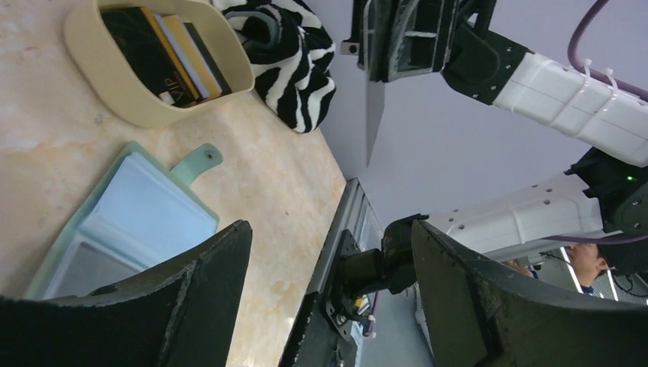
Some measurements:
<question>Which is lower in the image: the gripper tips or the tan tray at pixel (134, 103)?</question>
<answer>In the image, the gripper tips appear lower than the tan tray at pixel (134, 103).</answer>
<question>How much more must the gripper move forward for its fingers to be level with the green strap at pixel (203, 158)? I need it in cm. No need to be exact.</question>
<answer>12cm along the approach axis.</answer>
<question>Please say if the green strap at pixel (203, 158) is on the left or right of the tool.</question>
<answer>I'd say left.</answer>
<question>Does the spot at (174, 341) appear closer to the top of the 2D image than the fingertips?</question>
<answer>No.</answer>
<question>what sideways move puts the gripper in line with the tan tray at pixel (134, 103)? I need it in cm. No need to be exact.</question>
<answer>Approximately 14cm to the left.</answer>
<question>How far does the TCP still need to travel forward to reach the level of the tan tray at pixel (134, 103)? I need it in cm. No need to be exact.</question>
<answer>12cm forward.</answer>
